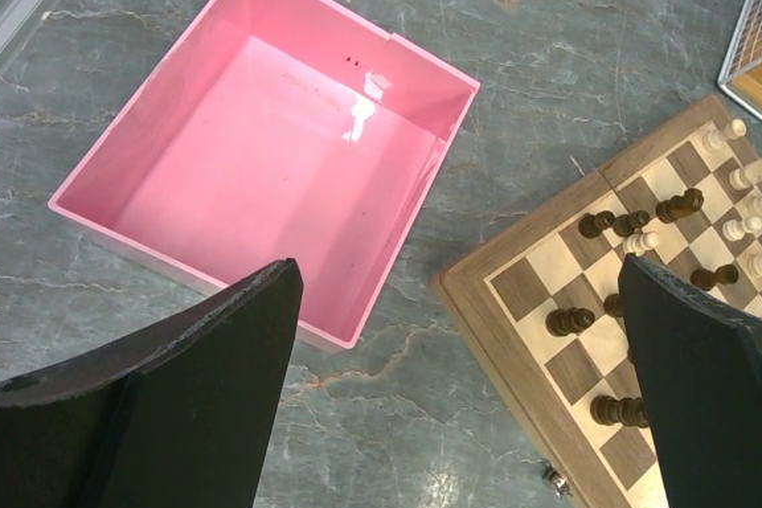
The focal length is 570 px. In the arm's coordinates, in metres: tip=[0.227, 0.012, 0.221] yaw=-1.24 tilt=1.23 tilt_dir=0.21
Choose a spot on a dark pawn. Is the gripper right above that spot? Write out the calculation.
Dark pawn: pixel (568, 319)
Spot straight below the gripper: (368, 330)
Gap right in the picture ≈ 0.120 m
Gap up in the picture ≈ 0.013 m
Picture right, in the arm's axes = (cos(yaw), sin(yaw)) = (cos(-1.24), sin(-1.24)) = (0.325, -0.946)
Picture up, in the arm's axes = (-sin(yaw), cos(yaw)) = (0.946, 0.325)
Move = gap right × picture right + gap up × picture up = 0.120 × (0.325, -0.946) + 0.013 × (0.946, 0.325) = (0.051, -0.109) m
Goal = tip + move = (0.227, 0.012) + (0.051, -0.109) = (0.278, -0.097) m
Distance to move = √(0.051² + (-0.109)²) = 0.120 m
Lined up (within 0.02 m)? 0.120 ≥ 0.02, so no
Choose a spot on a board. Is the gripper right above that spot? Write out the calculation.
Board: pixel (541, 269)
Spot straight below the gripper: (368, 330)
Gap right in the picture ≈ 0.118 m
Gap up in the picture ≈ 0.048 m
Picture right, in the arm's axes = (cos(yaw), sin(yaw)) = (cos(-1.24), sin(-1.24)) = (0.325, -0.946)
Picture up, in the arm's axes = (-sin(yaw), cos(yaw)) = (0.946, 0.325)
Move = gap right × picture right + gap up × picture up = 0.118 × (0.325, -0.946) + 0.048 × (0.946, 0.325) = (0.084, -0.096) m
Goal = tip + move = (0.227, 0.012) + (0.084, -0.096) = (0.311, -0.084) m
Distance to move = √(0.084² + (-0.096)²) = 0.128 m
Lined up (within 0.02 m)? 0.128 ≥ 0.02, so no
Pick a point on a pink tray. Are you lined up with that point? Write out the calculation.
Pink tray: pixel (265, 159)
Spot straight below the gripper: (368, 330)
Gap right in the picture ≈ -0.058 m
Gap up in the picture ≈ 0.110 m
Picture right, in the arm's axes = (cos(yaw), sin(yaw)) = (cos(-1.24), sin(-1.24)) = (0.325, -0.946)
Picture up, in the arm's axes = (-sin(yaw), cos(yaw)) = (0.946, 0.325)
Move = gap right × picture right + gap up × picture up = -0.058 × (0.325, -0.946) + 0.110 × (0.946, 0.325) = (0.085, 0.091) m
Goal = tip + move = (0.227, 0.012) + (0.085, 0.091) = (0.312, 0.103) m
Distance to move = √(0.085² + 0.091²) = 0.125 m
Lined up (within 0.02 m)? 0.125 ≥ 0.02, so no
